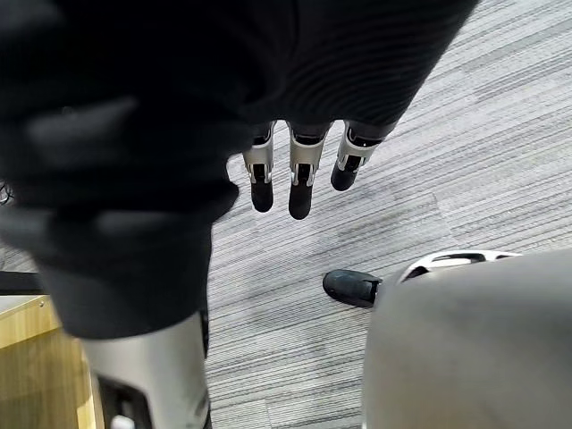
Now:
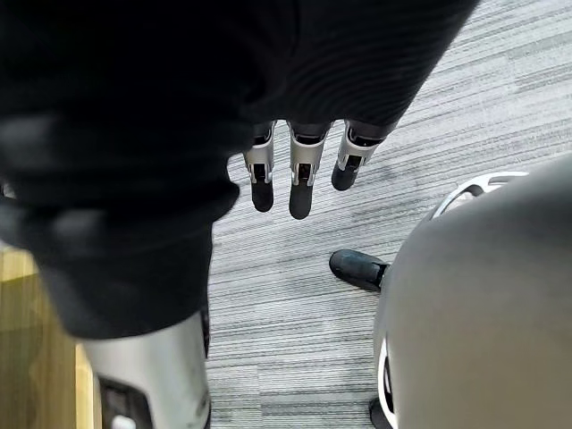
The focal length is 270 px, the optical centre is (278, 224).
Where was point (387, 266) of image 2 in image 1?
[379, 282]
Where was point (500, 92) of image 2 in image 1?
[462, 104]
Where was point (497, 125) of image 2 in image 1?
[462, 135]
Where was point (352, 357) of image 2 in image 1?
[358, 377]
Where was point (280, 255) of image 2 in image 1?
[273, 282]
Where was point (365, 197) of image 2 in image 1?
[349, 216]
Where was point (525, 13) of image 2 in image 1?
[475, 27]
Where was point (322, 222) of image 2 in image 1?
[310, 245]
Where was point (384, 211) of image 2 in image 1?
[369, 227]
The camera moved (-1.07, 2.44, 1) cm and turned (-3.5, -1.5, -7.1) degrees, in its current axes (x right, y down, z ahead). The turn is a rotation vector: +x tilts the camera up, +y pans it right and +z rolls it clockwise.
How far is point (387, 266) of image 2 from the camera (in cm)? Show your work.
Same point in image 1: (379, 282)
Lens distortion: small
With the camera's turn undone = (379, 282) rotated by (3.5, 1.5, 7.1) degrees = (379, 278)
Disparity in y = 278 - 266 = 12 px
Pixels from centre = 278 - 224 = 54 px
Depth = (focal length × move down - pixels from centre × move ahead) / disparity = (270 × 2.44 - 54 × 1) / 12 = (658.8 - 54) / 12 = 604.8 / 12 = 50.4 cm
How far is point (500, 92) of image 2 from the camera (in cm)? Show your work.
Same point in image 1: (462, 104)
Lens distortion: small
With the camera's turn undone = (462, 104) rotated by (3.5, 1.5, 7.1) degrees = (493, 107)
Disparity in y = 107 - 92 = 15 px
Pixels from centre = 107 - 224 = -117 px
Depth = (focal length × move down - pixels from centre × move ahead) / disparity = (270 × 2.44 - (-117) × 1) / 15 = (658.8 - (-117)) / 15 = 775.8 / 15 = 51.7 cm
